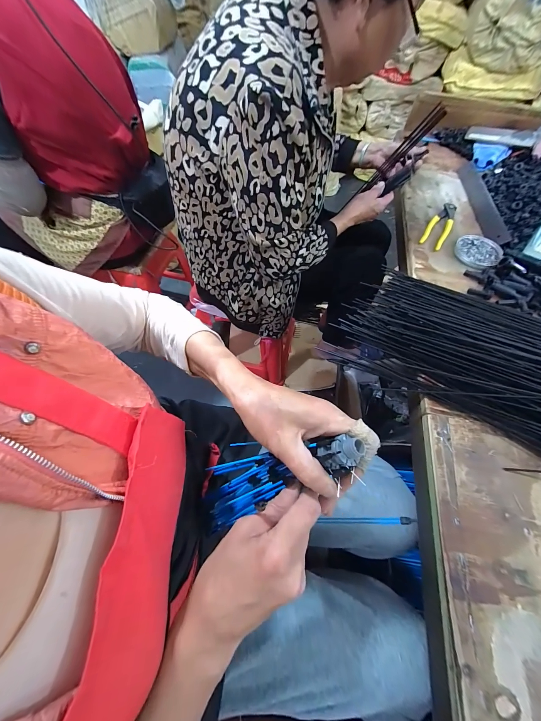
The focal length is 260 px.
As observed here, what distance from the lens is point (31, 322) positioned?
0.162 meters

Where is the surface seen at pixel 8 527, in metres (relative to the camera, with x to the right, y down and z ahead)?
(-0.140, 0.089, 0.138)

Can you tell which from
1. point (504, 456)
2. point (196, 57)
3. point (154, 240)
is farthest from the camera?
point (154, 240)

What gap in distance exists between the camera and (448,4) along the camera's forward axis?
119.6cm

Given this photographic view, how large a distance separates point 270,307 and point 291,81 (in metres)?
0.410

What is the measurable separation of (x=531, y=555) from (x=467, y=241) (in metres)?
0.547

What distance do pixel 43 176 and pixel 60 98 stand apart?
0.562 ft

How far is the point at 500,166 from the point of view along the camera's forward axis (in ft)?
2.248

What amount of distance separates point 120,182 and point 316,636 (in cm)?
94.3

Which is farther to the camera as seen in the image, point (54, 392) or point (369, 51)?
point (369, 51)

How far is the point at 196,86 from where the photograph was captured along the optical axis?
0.403 meters

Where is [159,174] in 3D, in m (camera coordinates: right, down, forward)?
(-0.309, -0.521, 0.725)

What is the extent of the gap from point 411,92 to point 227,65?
5.893 feet

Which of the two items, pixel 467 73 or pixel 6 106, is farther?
pixel 467 73

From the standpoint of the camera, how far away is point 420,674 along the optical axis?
285 mm

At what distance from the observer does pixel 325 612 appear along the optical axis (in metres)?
0.326

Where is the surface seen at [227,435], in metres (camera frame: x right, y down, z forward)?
(-0.072, 0.126, 0.437)

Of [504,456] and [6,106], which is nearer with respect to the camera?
[504,456]

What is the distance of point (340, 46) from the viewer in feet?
1.320

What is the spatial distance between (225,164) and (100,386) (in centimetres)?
42.9

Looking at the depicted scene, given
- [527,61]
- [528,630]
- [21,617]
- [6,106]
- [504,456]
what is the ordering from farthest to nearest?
[527,61] > [6,106] > [504,456] > [528,630] > [21,617]

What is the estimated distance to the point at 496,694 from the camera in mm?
243

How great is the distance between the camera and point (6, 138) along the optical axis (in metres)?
0.517
